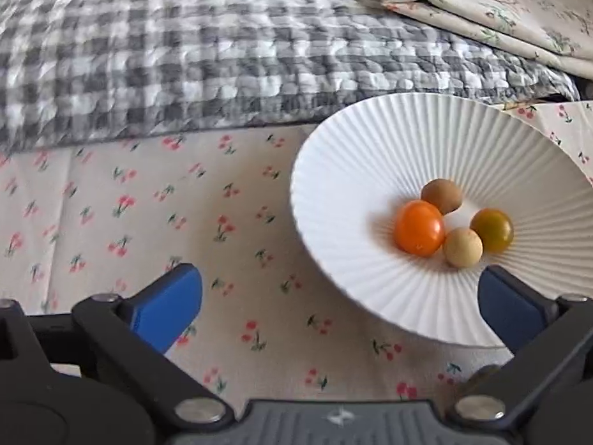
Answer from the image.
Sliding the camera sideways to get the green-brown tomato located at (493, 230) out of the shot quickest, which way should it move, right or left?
left
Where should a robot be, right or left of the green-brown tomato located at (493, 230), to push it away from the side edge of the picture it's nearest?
right
